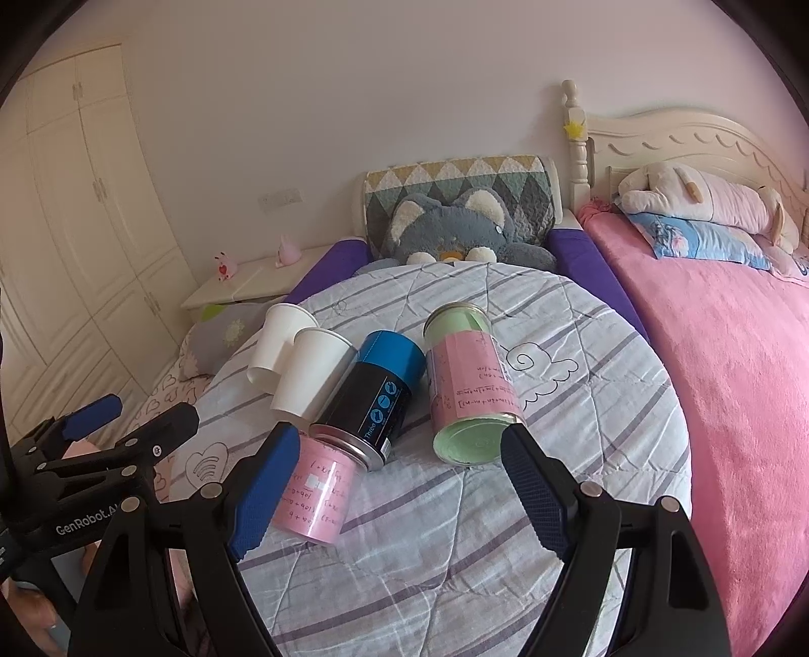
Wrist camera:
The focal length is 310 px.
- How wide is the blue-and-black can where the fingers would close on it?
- I'd estimate 5.6 centimetres.
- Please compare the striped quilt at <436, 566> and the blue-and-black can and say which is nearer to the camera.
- The striped quilt is in front.
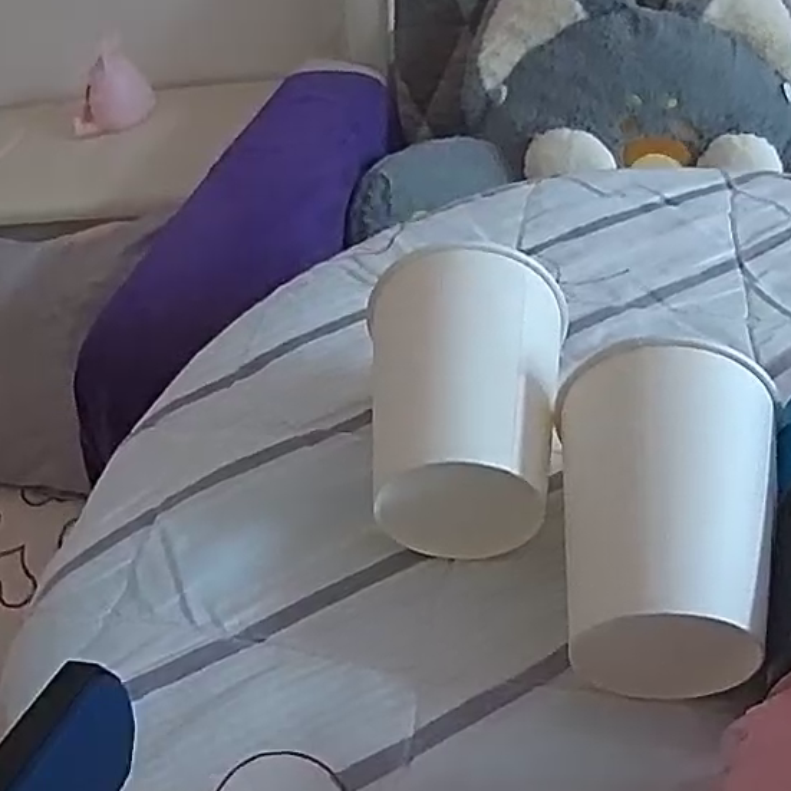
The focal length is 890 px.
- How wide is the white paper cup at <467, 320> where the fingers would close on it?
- I'd estimate 5.5 centimetres.
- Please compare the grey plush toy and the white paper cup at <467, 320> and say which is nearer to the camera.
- The white paper cup is in front.
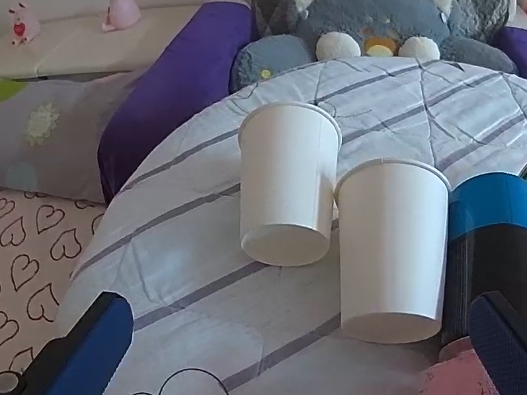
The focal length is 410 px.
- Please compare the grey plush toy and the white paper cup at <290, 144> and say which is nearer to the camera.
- The white paper cup is in front.
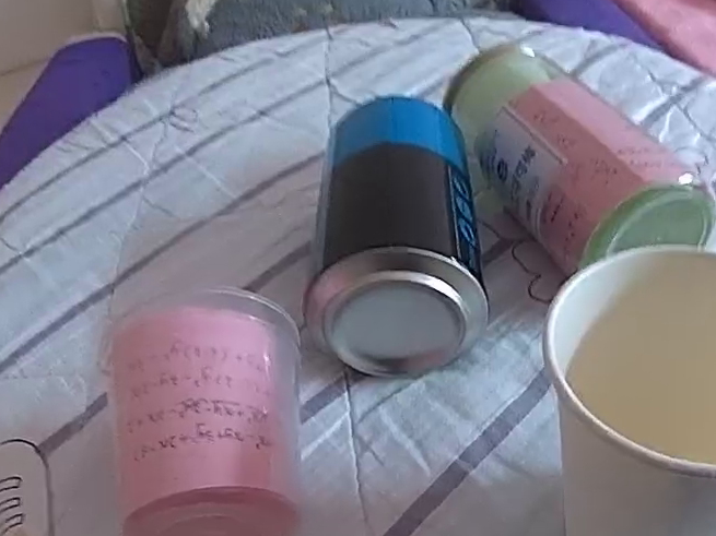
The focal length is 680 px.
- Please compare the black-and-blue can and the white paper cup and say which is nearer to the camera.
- The white paper cup is in front.
